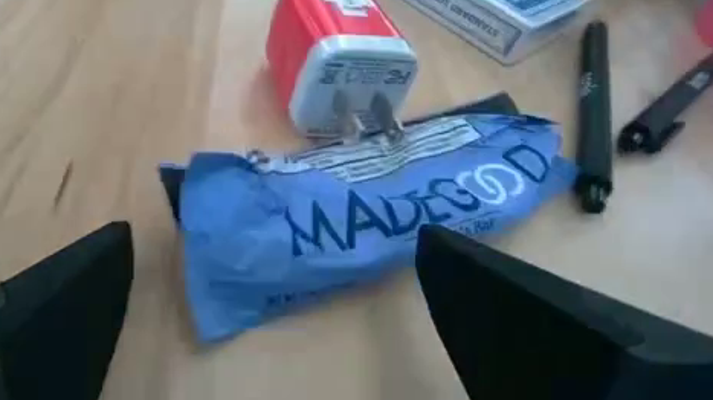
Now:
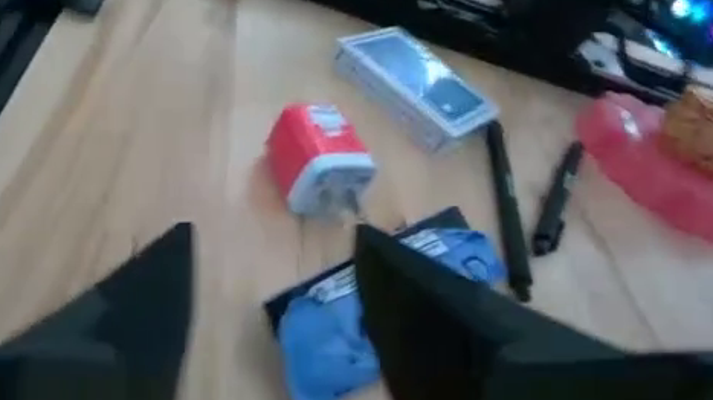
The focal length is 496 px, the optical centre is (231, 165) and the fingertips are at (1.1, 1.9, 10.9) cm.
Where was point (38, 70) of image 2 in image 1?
out of view
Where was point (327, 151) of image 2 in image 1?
[341, 32]
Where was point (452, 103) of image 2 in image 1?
out of view
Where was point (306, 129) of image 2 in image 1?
[312, 4]
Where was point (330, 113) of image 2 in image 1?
out of view
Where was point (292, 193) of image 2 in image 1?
[294, 99]
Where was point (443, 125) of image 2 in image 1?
[513, 16]
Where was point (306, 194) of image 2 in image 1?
[311, 96]
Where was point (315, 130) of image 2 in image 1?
[325, 7]
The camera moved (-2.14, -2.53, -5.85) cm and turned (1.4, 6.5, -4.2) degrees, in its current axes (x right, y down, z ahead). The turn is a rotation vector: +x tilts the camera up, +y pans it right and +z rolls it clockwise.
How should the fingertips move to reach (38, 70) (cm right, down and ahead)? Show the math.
In image 1: out of view, so can't triangulate
Depth by eye ≈ 22.2 cm
Right of the camera = (x - centre x) · depth / focal length = (38 - 231) · 22.2 / 496 = -8.6 cm
Down from the camera = (y - centre y) · depth / focal length = (70 - 165) · 22.2 / 496 = -4.3 cm
From the fingertips = (right, down, depth) - fingertips = (-8.6, -4.3, 22.2) - (1.1, 1.9, 10.9) = (-9.7, -6.2, 11.3) cm
If I closed now, would that point be between the fingertips? no
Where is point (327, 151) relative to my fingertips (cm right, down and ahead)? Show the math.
In image 1: (341, 32)
Lens distortion: small
Without the rotation = (341, 32) rotated by (-1.4, -6.5, 4.2) degrees = (291, 53)
Parallax in y = 53 - 151 = -98 px
Pixels from centre = 53 - 165 = -112 px
Depth = (focal length · move down - pixels from centre · move ahead) / parallax = (496 · (-2.53) - (-112) · (-5.85)) / (-98) = (-1254.88 - 655.2) / (-98) = -1910.08 / (-98) = 19.5 cm
Right of the camera = (x - centre x) · depth / focal length = (327 - 231) · 19.5 / 496 = 3.8 cm
Down from the camera = (y - centre y) · depth / focal length = (151 - 165) · 19.5 / 496 = -0.6 cm
From the fingertips = (right, down, depth) - fingertips = (3.8, -0.6, 19.5) - (1.1, 1.9, 10.9) = (2.7, -2.5, 8.6) cm
If I closed now, would that point be between the fingertips? no
